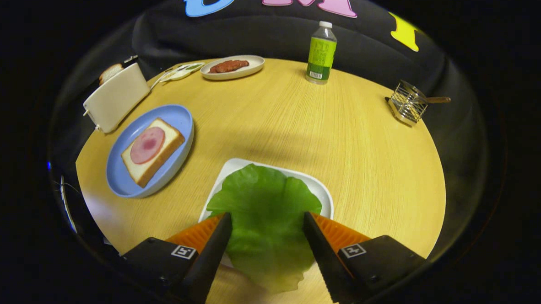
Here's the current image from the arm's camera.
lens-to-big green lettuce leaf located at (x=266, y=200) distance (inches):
5.9
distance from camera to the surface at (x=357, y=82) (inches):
15.4
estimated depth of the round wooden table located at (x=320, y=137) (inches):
9.1
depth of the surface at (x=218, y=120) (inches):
9.9
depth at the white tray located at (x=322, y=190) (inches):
6.9
